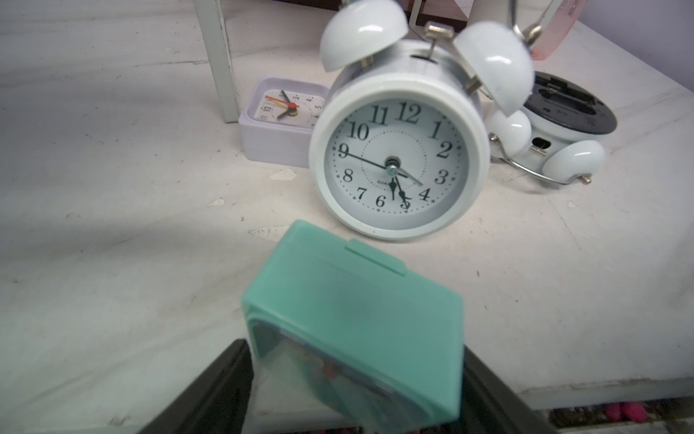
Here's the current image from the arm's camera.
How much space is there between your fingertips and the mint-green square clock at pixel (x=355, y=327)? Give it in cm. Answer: Distance is 3.8 cm.
